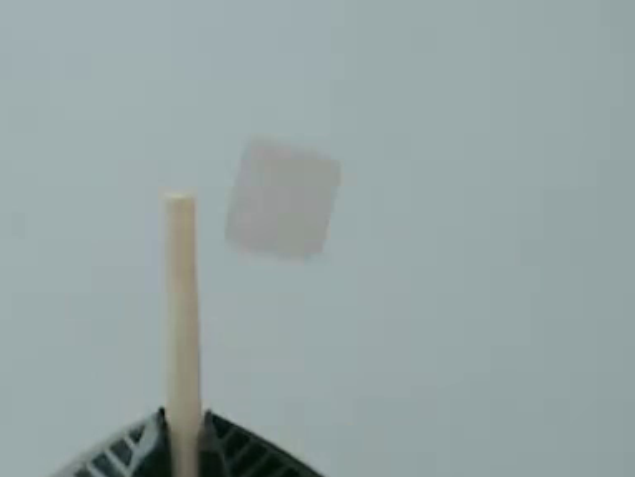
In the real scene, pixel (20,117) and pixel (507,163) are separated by 25.6 cm, point to point.
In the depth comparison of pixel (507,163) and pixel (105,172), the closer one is pixel (105,172).
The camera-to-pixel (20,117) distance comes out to 34.0 cm.
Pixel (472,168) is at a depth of 42.1 cm.
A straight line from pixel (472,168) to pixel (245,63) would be 13.8 cm long.
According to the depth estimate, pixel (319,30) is 37.9 cm from the camera.
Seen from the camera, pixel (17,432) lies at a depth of 37.3 cm.
